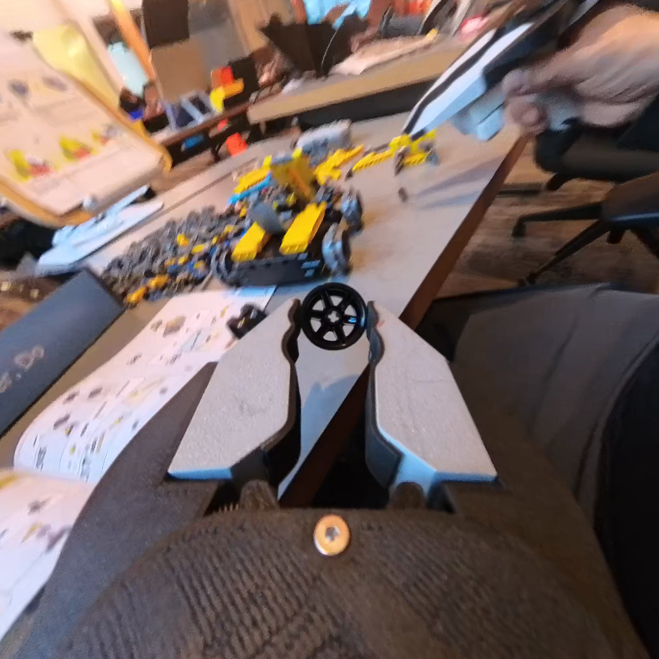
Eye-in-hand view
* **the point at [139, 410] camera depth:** 18.7 centimeters.
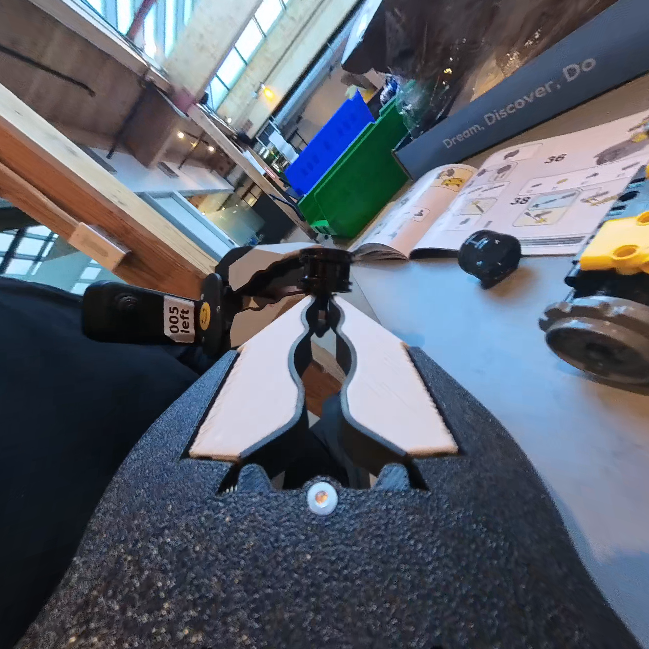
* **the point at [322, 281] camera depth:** 13.4 centimeters.
